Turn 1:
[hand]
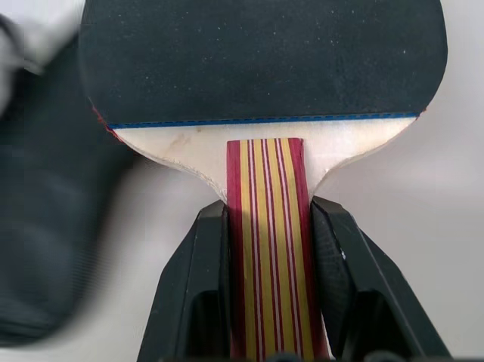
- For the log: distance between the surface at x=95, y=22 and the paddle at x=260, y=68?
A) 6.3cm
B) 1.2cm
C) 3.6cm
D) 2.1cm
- A
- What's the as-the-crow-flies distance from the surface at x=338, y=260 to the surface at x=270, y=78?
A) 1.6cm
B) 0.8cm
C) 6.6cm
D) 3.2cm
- C
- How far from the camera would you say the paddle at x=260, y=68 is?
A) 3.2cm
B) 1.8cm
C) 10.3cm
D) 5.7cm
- C
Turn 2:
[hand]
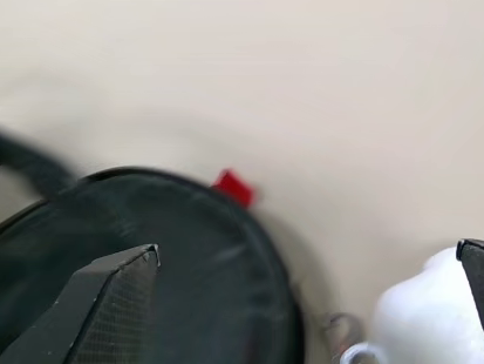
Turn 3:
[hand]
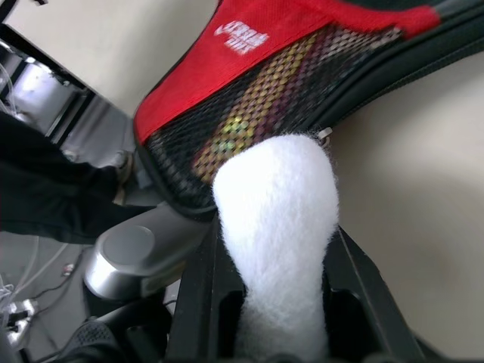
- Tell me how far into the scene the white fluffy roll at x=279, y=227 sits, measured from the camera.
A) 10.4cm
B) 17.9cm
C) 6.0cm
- C
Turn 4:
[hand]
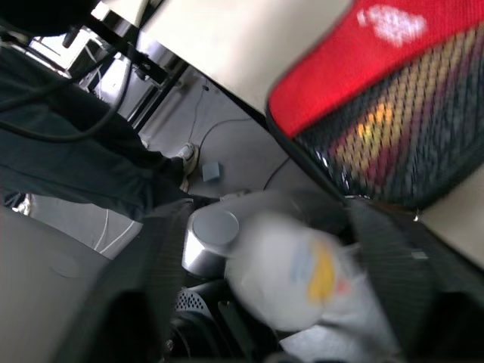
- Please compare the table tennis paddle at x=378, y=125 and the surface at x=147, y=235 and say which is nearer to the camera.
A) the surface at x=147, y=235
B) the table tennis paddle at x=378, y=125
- A
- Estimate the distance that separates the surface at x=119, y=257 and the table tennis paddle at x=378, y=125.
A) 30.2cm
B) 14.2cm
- B
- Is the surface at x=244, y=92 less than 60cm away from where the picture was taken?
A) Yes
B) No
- A
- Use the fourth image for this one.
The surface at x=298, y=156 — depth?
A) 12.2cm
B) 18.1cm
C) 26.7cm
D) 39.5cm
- B
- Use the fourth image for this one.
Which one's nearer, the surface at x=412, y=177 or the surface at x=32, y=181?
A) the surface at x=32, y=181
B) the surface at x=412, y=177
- B
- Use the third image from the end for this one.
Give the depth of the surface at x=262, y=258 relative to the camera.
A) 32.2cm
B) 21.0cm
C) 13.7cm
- B
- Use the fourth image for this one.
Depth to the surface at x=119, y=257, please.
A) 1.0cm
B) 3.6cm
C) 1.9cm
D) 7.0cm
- D
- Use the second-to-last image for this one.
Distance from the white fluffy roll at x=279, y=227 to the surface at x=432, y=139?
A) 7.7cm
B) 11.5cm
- B
